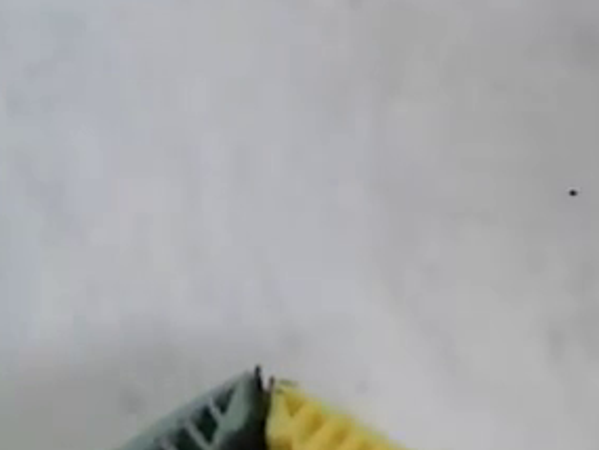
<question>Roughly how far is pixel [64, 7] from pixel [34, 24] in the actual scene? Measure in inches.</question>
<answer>0.2 inches</answer>
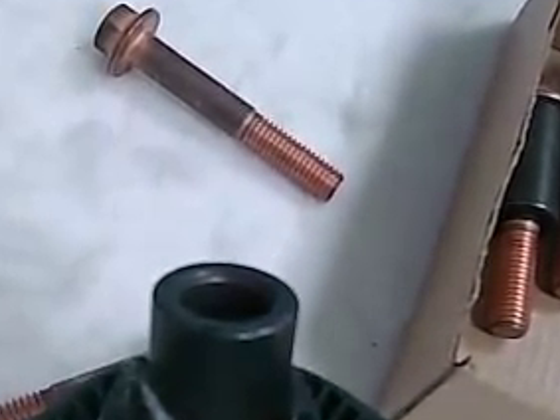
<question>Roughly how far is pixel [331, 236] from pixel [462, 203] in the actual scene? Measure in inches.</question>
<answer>1.3 inches</answer>
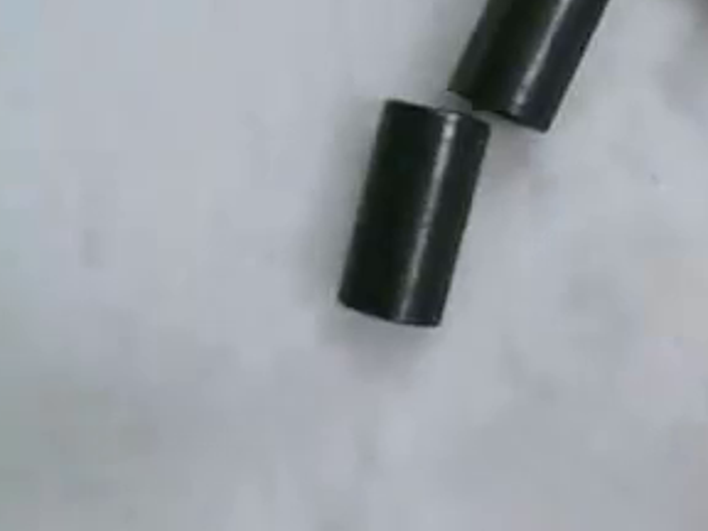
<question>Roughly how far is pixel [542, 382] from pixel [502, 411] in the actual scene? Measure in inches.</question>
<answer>0.3 inches</answer>
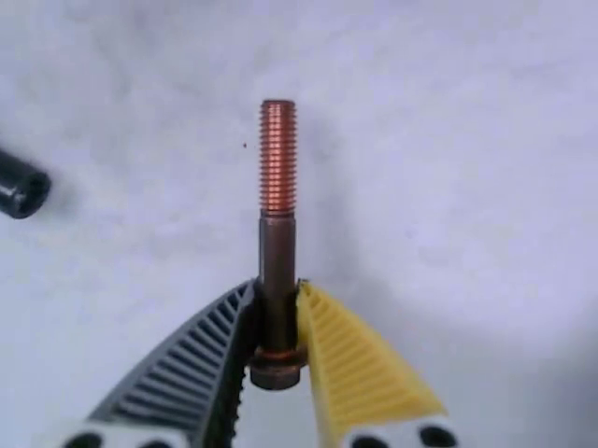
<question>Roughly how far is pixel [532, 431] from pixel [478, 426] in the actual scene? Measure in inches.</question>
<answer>0.7 inches</answer>
